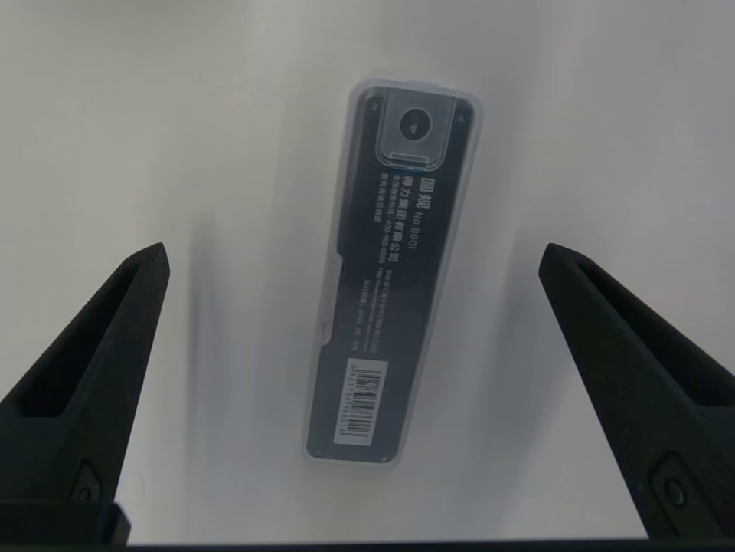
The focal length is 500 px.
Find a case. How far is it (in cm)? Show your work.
Pixel: (397, 276)
Endpoints: (357, 461), (420, 87)
Size in the image = sqrt((420 - 357)^2 + (461 - 87)^2) = 379 px
True size: about 12.6 cm
Depth = focal length * true size / size in the image = 500 * 12.6 / 379 = 16.6 cm
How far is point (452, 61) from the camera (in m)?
0.143
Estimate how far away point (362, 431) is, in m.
0.173
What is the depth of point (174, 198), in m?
0.163
